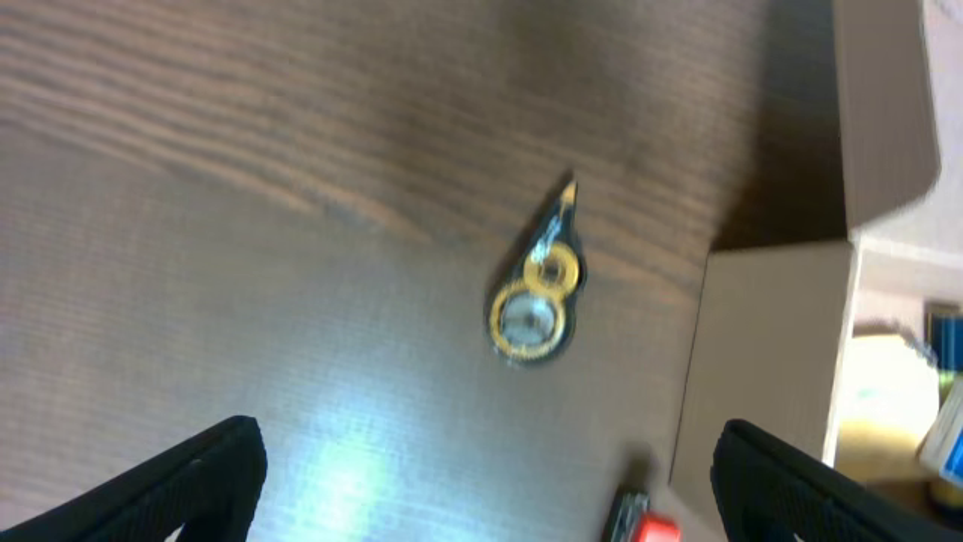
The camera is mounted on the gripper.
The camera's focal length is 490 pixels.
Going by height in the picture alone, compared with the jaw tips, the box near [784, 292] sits higher.
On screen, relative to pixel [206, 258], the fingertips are lower.
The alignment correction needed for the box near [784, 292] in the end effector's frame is 131 mm to the right and 29 mm down.
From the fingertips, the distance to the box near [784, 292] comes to 176 mm.
